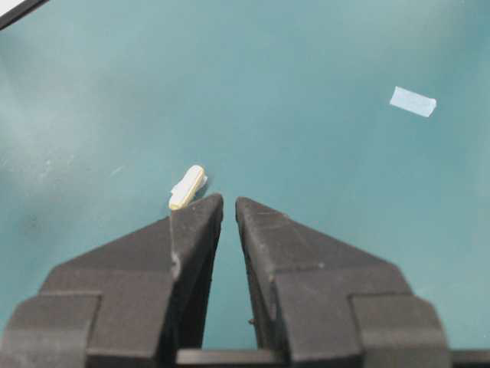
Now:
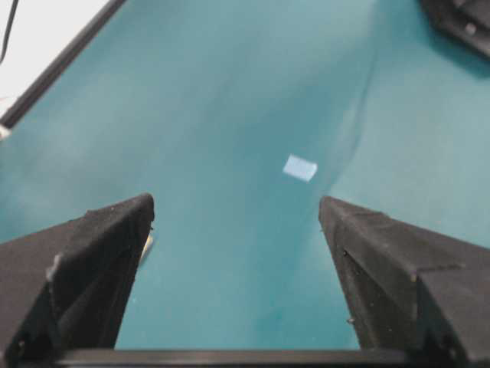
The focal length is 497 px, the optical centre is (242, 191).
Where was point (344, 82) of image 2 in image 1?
[447, 16]
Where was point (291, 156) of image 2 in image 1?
[398, 88]
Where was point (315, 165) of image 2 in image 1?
[432, 99]
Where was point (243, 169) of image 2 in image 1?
[332, 102]
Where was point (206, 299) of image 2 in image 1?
hidden
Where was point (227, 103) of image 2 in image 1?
[299, 28]
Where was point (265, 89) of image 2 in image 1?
[347, 16]
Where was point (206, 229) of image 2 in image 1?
[287, 174]
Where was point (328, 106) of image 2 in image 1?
[434, 40]
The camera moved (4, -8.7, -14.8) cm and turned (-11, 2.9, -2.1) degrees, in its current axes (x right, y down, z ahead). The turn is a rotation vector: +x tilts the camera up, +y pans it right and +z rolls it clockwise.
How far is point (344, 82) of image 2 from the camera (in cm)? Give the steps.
In image 1: (447, 16)
Lens distortion: small
Corrected for the turn = (447, 16) rotated by (11, -2.9, 2.1) degrees = (444, -87)
Shift in y = -87 - 82 = -169 px
Pixels from centre = -87 - 191 = -278 px
Depth = (focal length × move down - pixels from centre × move ahead) / shift = (497 × (-8.7) - (-278) × (-14.8)) / (-169) = (-4323.9 - 4114.4) / (-169) = -8438.3 / (-169) = 49.9 cm
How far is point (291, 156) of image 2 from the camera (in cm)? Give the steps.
In image 1: (398, 88)
Lens distortion: small
Corrected for the turn = (398, 88) rotated by (11, -2.9, 2.1) degrees = (385, -9)
Shift in y = -9 - 156 = -165 px
Pixels from centre = -9 - 191 = -200 px
Depth = (focal length × move down - pixels from centre × move ahead) / shift = (497 × (-8.7) - (-200) × (-14.8)) / (-165) = (-4323.9 - 2960) / (-165) = -7283.9 / (-165) = 44.1 cm
